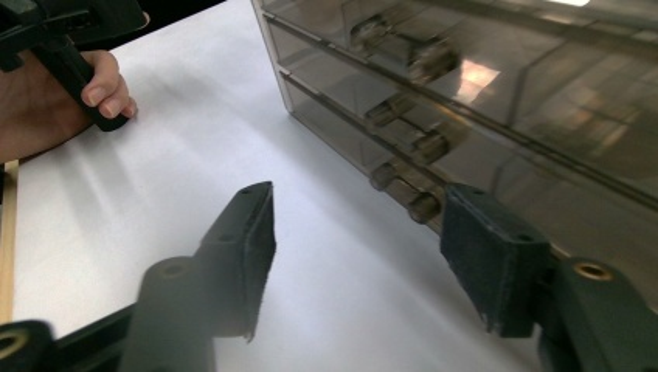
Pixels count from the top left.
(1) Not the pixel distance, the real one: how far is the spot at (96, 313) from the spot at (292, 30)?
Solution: 0.166 m
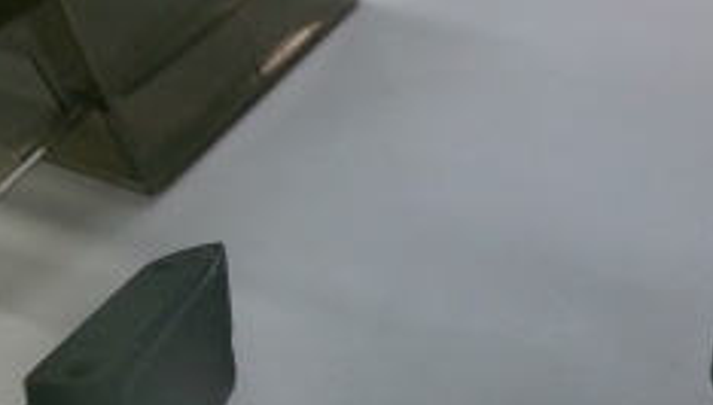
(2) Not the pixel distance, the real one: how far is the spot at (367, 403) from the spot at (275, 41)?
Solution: 0.143 m
